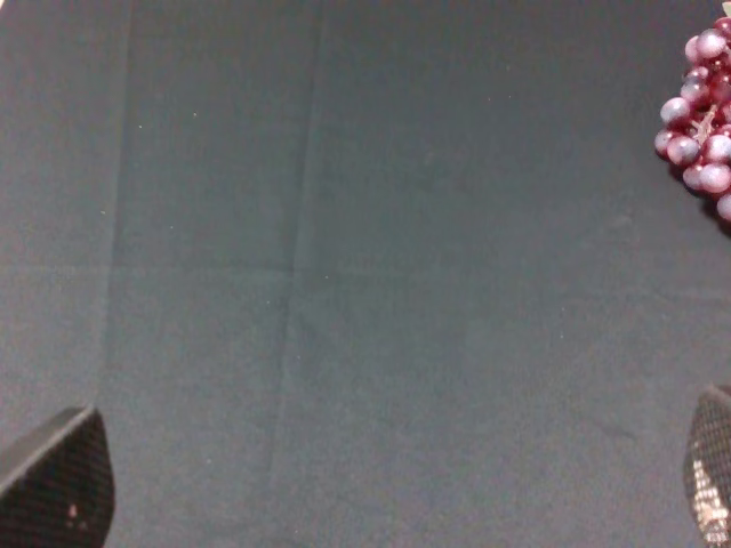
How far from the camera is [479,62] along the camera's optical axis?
1.692 ft

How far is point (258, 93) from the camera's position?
1.592 feet

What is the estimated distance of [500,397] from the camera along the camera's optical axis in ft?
1.246

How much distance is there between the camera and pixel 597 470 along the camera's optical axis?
36.3cm

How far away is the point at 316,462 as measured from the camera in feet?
1.166

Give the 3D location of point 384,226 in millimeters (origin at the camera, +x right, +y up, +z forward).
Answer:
(12, 28, 434)

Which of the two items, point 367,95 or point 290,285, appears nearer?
point 290,285

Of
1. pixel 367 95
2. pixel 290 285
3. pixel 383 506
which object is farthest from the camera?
pixel 367 95

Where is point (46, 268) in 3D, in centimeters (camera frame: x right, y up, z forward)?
(-18.3, 0.1, 40.3)

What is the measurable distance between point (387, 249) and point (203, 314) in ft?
0.381

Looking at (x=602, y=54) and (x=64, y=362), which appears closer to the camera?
(x=64, y=362)

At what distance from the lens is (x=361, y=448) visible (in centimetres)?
36.1

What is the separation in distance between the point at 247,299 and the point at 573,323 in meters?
0.190

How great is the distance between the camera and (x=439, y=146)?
47.1 cm

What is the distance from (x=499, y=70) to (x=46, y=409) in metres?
0.374

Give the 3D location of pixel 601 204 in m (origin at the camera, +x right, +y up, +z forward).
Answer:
(0.153, 0.043, 0.454)

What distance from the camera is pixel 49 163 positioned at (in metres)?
0.442

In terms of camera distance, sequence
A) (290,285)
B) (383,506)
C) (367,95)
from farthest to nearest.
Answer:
(367,95) > (290,285) > (383,506)

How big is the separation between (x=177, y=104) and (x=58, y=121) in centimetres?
7.7

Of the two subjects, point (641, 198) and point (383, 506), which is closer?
point (383, 506)

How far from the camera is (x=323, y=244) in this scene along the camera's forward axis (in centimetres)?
42.4

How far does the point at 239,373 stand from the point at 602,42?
0.373 m

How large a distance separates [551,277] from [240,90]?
0.808 feet
